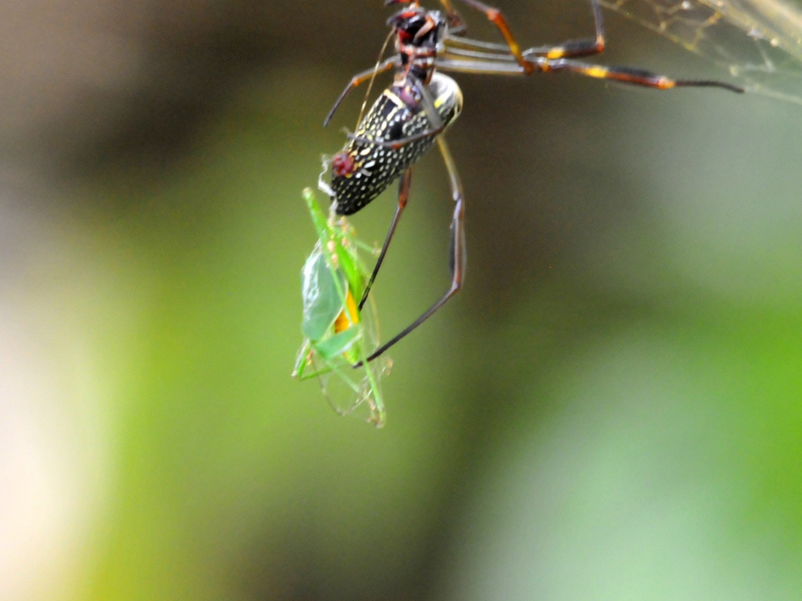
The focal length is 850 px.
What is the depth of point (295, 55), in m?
0.158
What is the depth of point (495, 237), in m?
0.156
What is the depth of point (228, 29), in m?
0.162
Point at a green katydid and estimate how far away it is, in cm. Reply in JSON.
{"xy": [339, 319], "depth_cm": 10.8}
